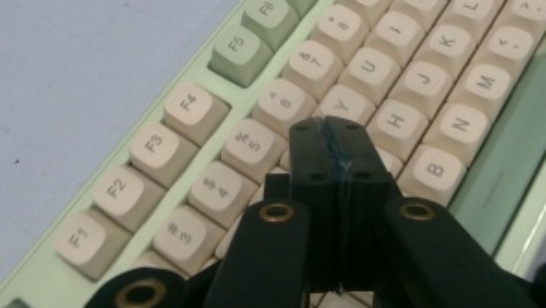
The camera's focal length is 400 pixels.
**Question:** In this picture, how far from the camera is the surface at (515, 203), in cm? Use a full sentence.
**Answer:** Looking through the camera, the surface at (515, 203) is about 11.9 cm away.

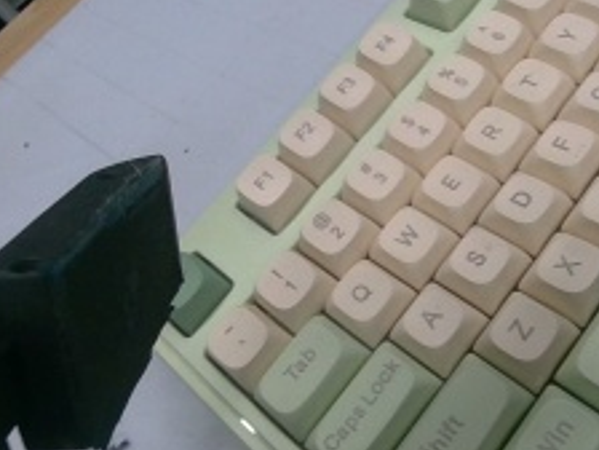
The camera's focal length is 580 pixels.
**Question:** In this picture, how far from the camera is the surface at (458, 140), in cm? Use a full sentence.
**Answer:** Looking through the camera, the surface at (458, 140) is about 15.7 cm away.

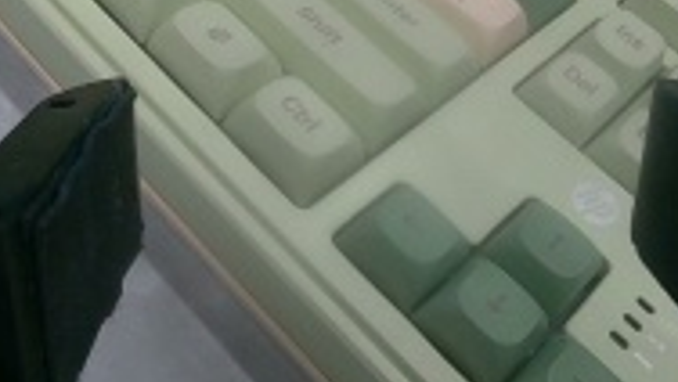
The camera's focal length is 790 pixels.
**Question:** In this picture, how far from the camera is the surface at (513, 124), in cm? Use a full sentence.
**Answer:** Looking through the camera, the surface at (513, 124) is about 16.4 cm away.

